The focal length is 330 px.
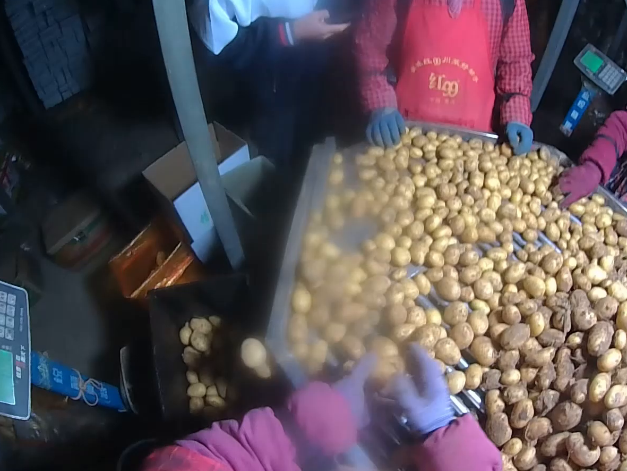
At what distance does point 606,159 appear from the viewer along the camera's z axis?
1.944ft

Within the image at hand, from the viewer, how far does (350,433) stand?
349mm

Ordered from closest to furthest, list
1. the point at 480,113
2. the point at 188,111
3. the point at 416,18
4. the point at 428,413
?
the point at 428,413
the point at 188,111
the point at 416,18
the point at 480,113

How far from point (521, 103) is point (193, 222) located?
1.291 m

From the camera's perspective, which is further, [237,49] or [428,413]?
[237,49]

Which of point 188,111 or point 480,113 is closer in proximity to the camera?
point 188,111

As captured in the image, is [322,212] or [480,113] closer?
[322,212]

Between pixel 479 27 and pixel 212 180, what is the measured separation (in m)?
0.798

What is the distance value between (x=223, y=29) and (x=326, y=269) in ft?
1.983

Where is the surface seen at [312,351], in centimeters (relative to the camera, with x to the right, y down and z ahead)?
(-0.6, 20.0, 54.1)

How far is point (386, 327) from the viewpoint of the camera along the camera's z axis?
22.09 inches

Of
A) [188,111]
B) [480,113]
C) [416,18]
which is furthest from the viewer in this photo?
[480,113]

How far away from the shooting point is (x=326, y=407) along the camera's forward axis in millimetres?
362

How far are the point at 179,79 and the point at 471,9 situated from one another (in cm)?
75.7

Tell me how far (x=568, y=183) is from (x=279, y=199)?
1.037 meters

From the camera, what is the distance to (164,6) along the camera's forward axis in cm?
33.4

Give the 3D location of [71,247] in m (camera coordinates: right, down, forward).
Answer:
(-1.450, 0.106, 1.557)

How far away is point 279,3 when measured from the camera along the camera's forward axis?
2.199 feet

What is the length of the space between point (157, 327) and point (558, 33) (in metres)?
1.791

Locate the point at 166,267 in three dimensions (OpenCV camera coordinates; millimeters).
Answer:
(-476, 108, 977)

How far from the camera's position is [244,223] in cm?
109.3

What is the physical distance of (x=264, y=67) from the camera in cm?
81.9

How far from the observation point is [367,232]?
27.45 inches
